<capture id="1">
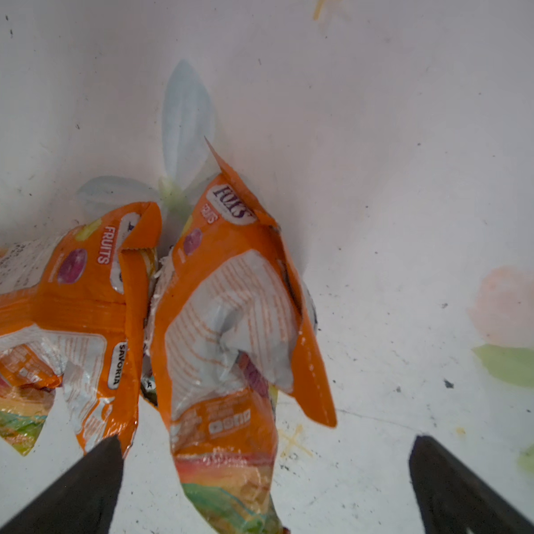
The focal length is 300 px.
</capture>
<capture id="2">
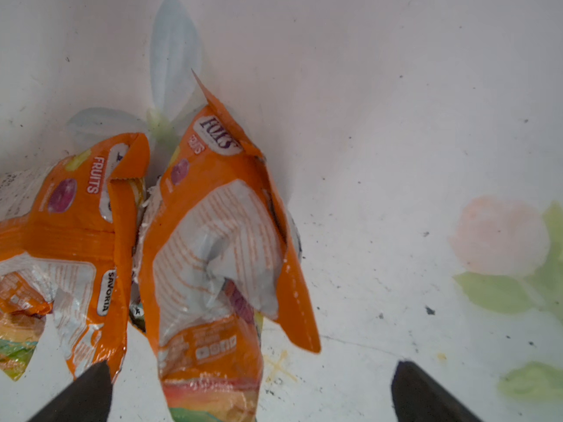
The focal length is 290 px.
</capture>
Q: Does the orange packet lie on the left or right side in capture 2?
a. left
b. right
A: a
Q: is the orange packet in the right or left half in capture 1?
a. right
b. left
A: b
